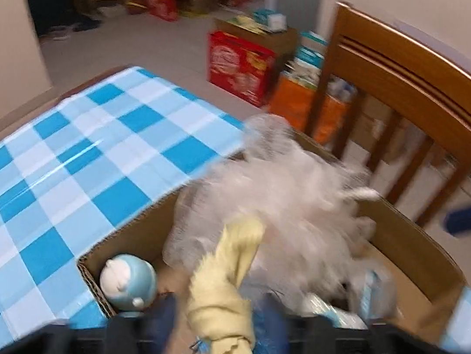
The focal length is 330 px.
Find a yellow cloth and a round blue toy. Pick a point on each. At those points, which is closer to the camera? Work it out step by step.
Yellow cloth: at (219, 314), depth ≈ 14.1 cm
Round blue toy: at (127, 277), depth ≈ 24.7 cm
Comparison: 14.1 < 24.7
Answer: yellow cloth
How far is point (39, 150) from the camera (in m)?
0.434
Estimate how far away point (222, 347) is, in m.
0.135
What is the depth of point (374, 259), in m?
0.315
